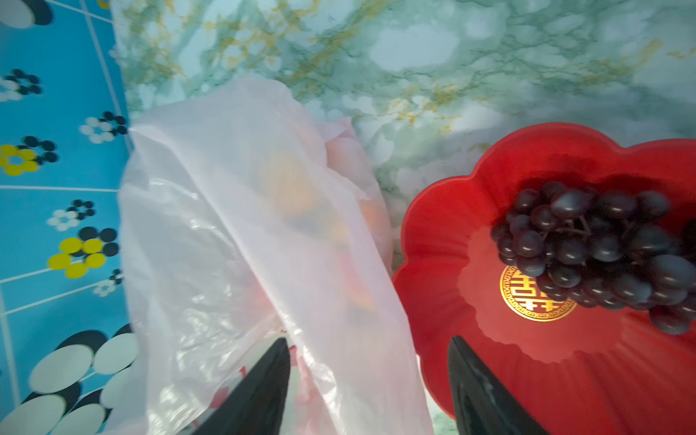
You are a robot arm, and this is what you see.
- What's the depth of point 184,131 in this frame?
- about 12.4 cm
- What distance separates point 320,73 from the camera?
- about 27.8 cm
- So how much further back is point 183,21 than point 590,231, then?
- about 19.7 cm
